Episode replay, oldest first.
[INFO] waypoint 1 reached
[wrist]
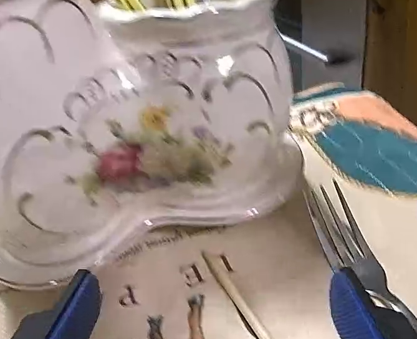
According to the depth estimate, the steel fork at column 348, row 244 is 18 cm from the camera.
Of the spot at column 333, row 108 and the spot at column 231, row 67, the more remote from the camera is the spot at column 333, row 108.
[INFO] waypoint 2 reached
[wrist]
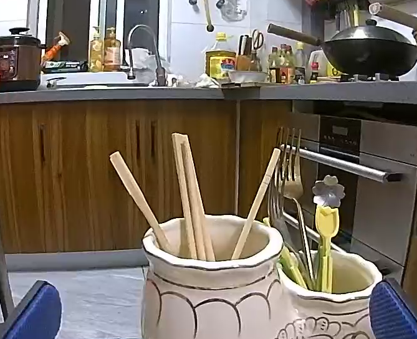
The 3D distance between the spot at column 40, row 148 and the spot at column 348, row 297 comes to 148 cm.
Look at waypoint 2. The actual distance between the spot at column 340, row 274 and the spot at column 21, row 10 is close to 201 cm.
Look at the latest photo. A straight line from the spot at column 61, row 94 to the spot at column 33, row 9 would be 81 cm long.
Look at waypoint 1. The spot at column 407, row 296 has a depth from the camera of 15 cm.
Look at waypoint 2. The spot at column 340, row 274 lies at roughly 28 cm from the camera.
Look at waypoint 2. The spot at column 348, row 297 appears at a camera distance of 22 cm.
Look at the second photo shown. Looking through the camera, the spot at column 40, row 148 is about 147 cm away.
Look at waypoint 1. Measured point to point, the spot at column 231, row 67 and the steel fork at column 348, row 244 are 11 cm apart.
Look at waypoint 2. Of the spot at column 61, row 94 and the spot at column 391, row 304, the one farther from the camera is the spot at column 61, row 94.
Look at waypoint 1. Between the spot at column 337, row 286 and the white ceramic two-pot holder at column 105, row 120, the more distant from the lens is the white ceramic two-pot holder at column 105, row 120.
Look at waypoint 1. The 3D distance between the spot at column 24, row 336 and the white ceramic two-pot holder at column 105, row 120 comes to 8 cm.
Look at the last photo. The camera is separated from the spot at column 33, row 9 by 185 cm.
